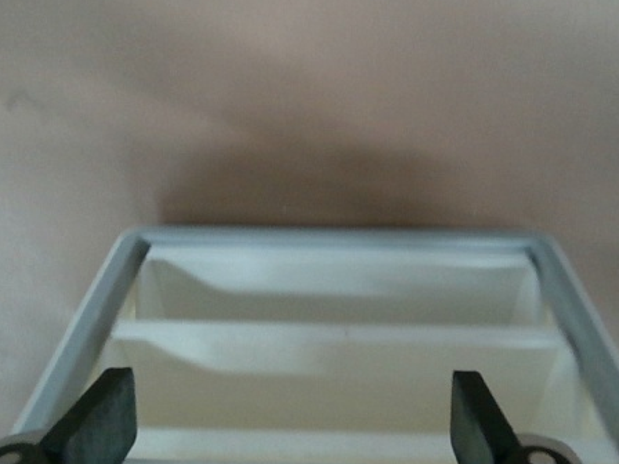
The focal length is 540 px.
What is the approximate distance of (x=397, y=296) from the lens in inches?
14.13

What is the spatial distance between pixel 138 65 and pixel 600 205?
29.6 cm

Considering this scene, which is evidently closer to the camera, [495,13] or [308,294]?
[495,13]

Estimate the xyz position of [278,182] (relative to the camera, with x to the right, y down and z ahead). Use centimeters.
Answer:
(-2.0, -3.2, 34.3)

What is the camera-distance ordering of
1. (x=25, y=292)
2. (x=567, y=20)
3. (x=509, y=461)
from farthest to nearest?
(x=25, y=292) > (x=567, y=20) > (x=509, y=461)

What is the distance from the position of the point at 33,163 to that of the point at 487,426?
32.7 cm

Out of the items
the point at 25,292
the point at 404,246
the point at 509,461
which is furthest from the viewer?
the point at 25,292

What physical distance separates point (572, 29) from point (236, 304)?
0.866 ft

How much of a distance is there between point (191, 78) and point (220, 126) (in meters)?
0.033

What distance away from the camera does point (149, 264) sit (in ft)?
1.151

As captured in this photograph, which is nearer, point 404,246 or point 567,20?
point 567,20

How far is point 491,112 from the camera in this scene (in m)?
0.303

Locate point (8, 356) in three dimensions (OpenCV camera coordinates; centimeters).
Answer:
(-25.4, 10.5, 46.5)

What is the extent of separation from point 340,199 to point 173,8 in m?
0.151

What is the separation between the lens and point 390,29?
28.0 cm

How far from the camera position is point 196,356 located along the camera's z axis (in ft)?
0.986

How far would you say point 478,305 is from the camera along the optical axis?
1.174 feet

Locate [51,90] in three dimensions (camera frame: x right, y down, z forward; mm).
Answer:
(-153, -84, 317)

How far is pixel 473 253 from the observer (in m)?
0.345

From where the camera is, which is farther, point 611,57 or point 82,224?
point 82,224

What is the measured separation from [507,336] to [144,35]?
0.259 meters

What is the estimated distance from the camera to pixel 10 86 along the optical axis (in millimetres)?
318

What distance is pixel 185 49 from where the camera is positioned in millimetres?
296
